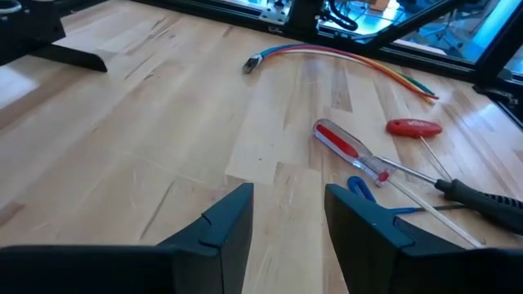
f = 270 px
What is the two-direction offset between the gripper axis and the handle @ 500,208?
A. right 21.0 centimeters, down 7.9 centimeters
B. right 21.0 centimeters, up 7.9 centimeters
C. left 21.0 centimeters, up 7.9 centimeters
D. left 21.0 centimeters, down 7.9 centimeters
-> A. right 21.0 centimeters, down 7.9 centimeters
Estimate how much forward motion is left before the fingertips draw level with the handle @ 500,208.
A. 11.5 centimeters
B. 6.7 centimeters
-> A. 11.5 centimeters
